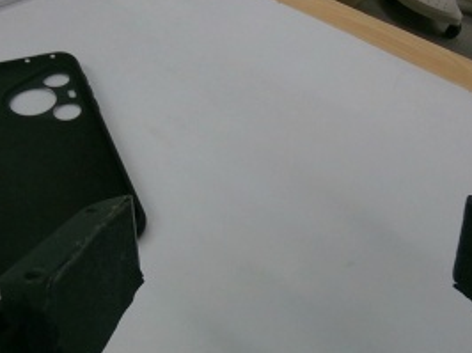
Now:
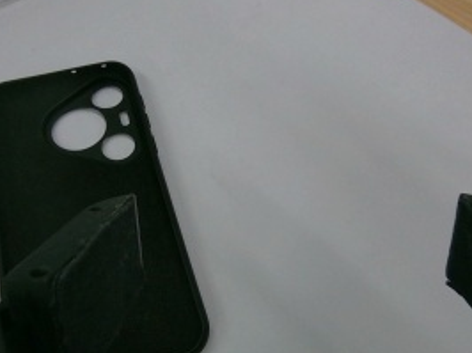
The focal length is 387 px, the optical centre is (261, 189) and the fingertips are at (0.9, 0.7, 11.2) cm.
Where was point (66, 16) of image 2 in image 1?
[19, 27]
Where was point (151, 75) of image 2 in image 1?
[92, 65]
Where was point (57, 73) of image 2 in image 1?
[13, 62]
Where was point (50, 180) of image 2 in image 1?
[10, 135]
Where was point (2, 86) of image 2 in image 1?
out of view
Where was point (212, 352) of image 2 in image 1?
[150, 235]
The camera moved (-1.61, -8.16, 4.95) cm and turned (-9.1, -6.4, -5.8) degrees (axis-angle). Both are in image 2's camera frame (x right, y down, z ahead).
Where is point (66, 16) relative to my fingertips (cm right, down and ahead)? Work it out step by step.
Same point in image 1: (19, 27)
Lens distortion: small
Without the rotation = (19, 27) rotated by (9.1, 6.4, 5.8) degrees = (78, -61)
Shift in y = -61 - 16 = -77 px
Pixels from centre = -61 - 189 = -250 px
Depth = (focal length * move down - pixels from centre * move ahead) / shift = (387 * (-8.16) - (-250) * 4.95) / (-77) = (-3157.92 - (-1237.5)) / (-77) = -1920.42 / (-77) = 24.9 cm
Right of the camera: about -12.7 cm
Down from the camera: about -11.2 cm
Offset = (right, down, depth) - fingertips = (-12.7, -11.2, 24.9) - (0.9, 0.7, 11.2) = (-13.6, -11.9, 13.7) cm
Between the fingers? no
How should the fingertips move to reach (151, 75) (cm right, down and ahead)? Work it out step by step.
Same point in image 1: (92, 65)
Lens distortion: small
Without the rotation = (92, 65) rotated by (9.1, 6.4, 5.8) degrees = (148, -15)
Shift in y = -15 - 75 = -90 px
Pixels from centre = -15 - 189 = -204 px
Depth = (focal length * move down - pixels from centre * move ahead) / shift = (387 * (-8.16) - (-204) * 4.95) / (-90) = (-3157.92 - (-1009.8)) / (-90) = -2148.12 / (-90) = 23.9 cm
Right of the camera = (x - centre x) * depth / focal length = (151 - 261) * 23.9 / 387 = -6.8 cm
Down from the camera = (y - centre y) * depth / focal length = (75 - 189) * 23.9 / 387 = -7.0 cm
Offset = (right, down, depth) - fingertips = (-6.8, -7.0, 23.9) - (0.9, 0.7, 11.2) = (-7.7, -7.7, 12.7) cm
Between the fingers? no
